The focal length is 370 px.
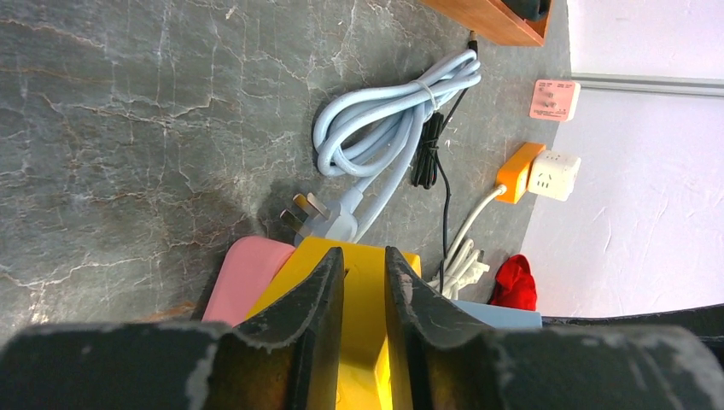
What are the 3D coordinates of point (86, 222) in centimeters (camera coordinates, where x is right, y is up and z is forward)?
(-10.0, -0.6, 13.0)

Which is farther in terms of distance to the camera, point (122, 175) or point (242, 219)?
point (242, 219)

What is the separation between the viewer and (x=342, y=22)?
208mm

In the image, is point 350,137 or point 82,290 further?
point 350,137

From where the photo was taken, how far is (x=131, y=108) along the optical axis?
133mm

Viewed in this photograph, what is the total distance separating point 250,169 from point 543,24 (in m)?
0.355

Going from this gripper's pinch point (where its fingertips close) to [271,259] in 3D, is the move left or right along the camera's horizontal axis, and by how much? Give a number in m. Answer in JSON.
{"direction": "left", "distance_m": 0.043}

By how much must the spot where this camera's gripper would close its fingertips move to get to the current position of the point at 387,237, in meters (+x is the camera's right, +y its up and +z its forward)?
(0.018, -0.008, 0.164)

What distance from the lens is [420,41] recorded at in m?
0.279

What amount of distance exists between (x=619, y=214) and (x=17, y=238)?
96.1 cm

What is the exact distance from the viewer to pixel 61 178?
12.1 centimetres

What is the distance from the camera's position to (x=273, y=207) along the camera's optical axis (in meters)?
0.200

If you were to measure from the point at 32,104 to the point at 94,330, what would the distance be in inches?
4.57

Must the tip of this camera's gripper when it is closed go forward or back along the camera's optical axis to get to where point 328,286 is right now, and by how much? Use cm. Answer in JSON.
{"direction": "back", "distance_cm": 4.9}

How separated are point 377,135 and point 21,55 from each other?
0.564ft

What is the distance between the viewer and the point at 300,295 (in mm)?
93

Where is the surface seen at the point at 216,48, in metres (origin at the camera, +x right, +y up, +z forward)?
(-0.063, 0.065, 0.152)

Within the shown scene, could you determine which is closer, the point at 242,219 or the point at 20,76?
the point at 20,76

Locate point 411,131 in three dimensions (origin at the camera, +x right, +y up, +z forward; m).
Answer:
(0.028, 0.047, 0.235)

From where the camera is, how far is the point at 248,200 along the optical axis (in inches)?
7.29

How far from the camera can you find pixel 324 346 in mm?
81

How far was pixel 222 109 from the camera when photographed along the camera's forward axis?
16.1 centimetres

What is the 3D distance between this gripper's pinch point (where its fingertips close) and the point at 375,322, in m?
0.028

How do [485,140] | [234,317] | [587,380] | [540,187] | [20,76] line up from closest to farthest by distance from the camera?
[587,380] < [20,76] < [234,317] < [485,140] < [540,187]

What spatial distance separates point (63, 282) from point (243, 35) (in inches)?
4.68

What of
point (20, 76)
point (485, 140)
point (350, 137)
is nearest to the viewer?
point (20, 76)

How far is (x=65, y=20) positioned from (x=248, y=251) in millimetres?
109
